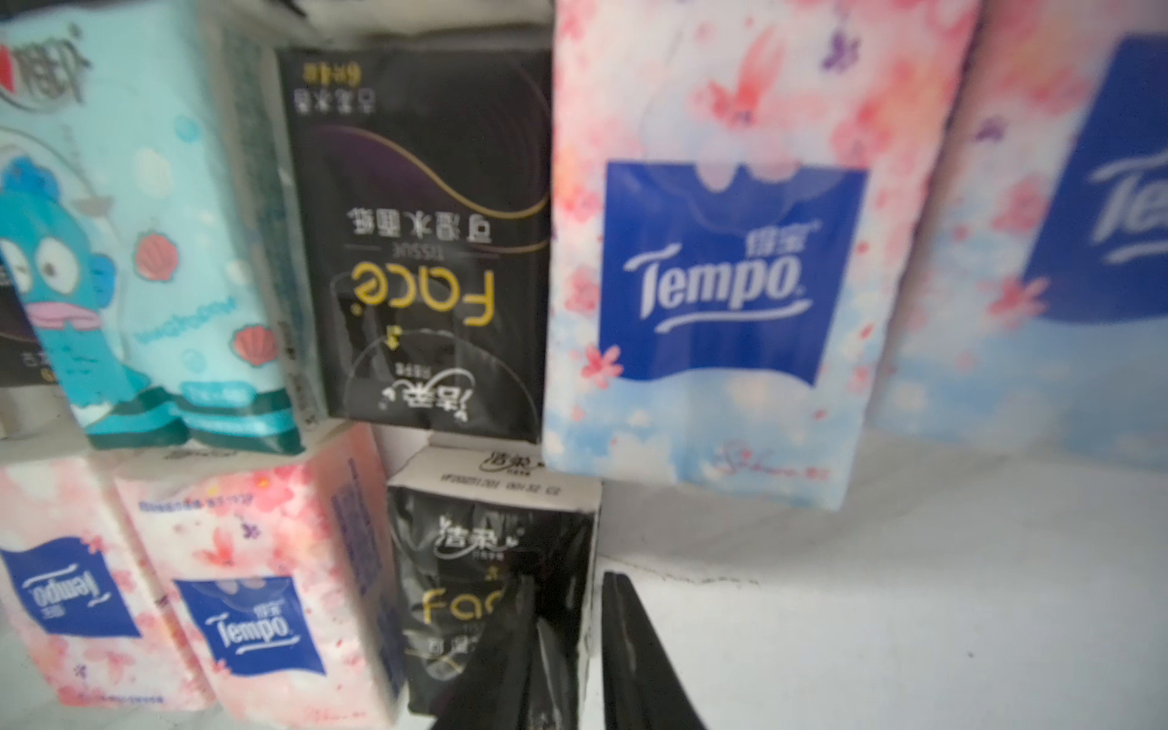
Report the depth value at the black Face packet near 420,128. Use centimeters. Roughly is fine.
7 centimeters
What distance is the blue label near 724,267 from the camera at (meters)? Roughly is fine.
0.06 meters
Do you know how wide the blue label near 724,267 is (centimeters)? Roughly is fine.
3 centimeters
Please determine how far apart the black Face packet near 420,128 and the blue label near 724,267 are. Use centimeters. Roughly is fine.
5 centimeters
